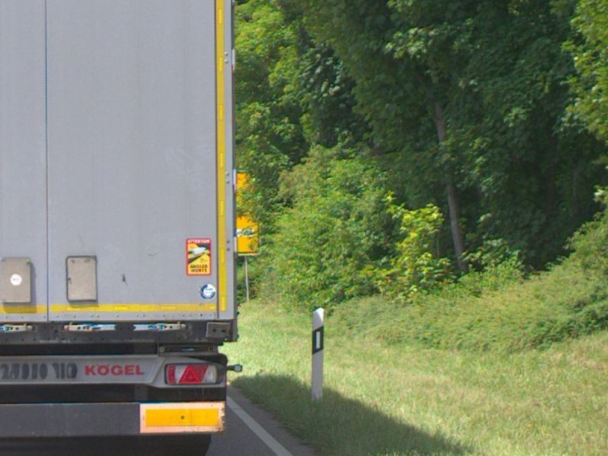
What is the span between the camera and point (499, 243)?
178ft

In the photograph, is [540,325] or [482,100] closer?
[540,325]

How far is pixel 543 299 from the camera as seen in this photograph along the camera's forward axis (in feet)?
142

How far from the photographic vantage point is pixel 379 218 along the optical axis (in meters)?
61.5

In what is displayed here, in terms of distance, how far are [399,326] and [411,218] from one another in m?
7.80

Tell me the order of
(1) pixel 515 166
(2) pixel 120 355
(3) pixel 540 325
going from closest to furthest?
(2) pixel 120 355 < (3) pixel 540 325 < (1) pixel 515 166

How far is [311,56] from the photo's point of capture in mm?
72446

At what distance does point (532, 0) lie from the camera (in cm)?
5311

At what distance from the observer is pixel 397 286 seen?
193 ft

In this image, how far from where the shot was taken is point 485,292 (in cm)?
4767

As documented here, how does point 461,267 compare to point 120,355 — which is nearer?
point 120,355

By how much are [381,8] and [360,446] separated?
34.3 m

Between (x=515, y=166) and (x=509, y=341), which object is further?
(x=515, y=166)

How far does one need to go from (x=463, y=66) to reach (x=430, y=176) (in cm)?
663

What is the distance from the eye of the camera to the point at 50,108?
16.9m

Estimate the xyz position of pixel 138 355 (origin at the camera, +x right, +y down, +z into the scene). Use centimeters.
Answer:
(-130, 100, 2053)

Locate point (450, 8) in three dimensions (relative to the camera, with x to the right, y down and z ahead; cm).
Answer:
(282, -423, 5130)

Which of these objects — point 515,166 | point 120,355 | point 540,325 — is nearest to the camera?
point 120,355

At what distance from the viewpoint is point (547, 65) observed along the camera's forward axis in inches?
1962

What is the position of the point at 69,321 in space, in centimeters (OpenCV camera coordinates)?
(-152, 60, 1686)

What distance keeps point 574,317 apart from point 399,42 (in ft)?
41.7

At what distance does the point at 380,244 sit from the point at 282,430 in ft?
112

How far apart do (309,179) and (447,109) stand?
21015 millimetres
